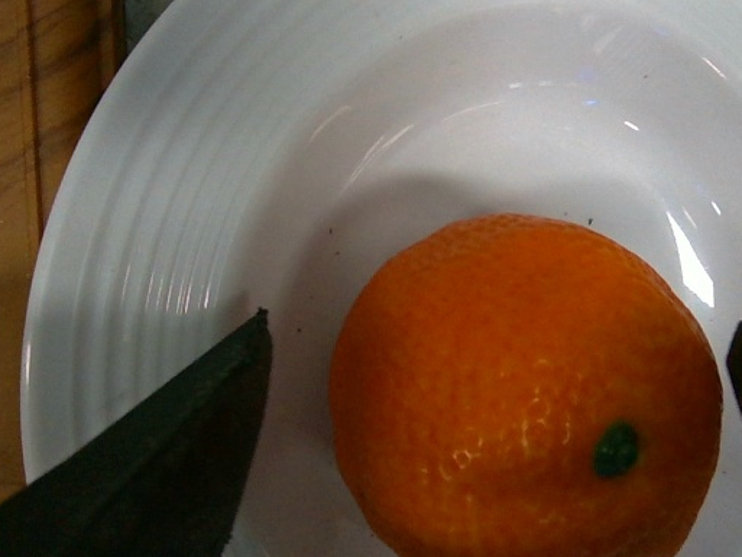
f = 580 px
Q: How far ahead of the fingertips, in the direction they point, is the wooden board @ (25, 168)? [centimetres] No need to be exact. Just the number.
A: 2
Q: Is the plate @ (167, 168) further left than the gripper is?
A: yes
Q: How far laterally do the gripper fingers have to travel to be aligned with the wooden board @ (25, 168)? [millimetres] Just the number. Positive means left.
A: +89
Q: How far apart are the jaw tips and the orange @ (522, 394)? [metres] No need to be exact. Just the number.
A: 0.02
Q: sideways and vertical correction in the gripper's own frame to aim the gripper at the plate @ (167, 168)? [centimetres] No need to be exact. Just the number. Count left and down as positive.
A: +6, -3
